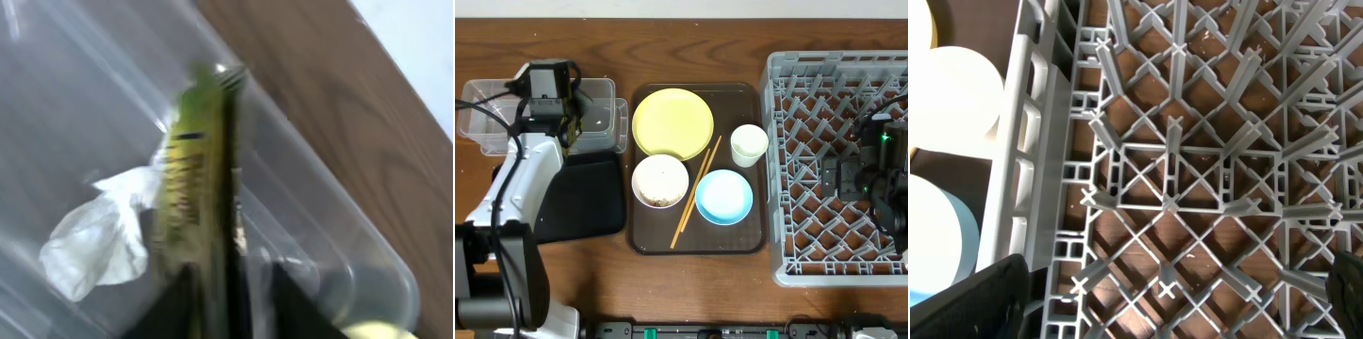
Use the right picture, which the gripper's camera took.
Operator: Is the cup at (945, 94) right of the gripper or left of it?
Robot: left
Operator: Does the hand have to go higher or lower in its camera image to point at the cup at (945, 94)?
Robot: up
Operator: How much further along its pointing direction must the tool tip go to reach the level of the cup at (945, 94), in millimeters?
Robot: 137 millimetres
